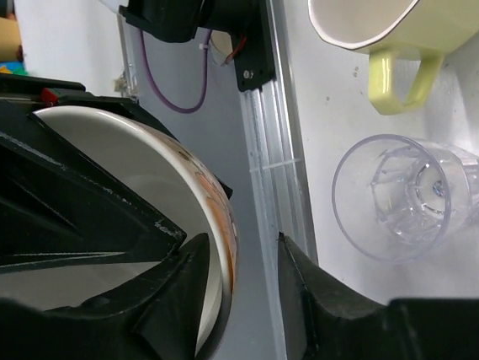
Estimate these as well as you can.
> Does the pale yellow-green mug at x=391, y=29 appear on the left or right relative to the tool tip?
Right
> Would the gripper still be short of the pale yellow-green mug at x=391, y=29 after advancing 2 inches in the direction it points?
Yes
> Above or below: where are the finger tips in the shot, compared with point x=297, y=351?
Above
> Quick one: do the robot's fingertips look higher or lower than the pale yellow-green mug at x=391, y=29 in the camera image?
Lower
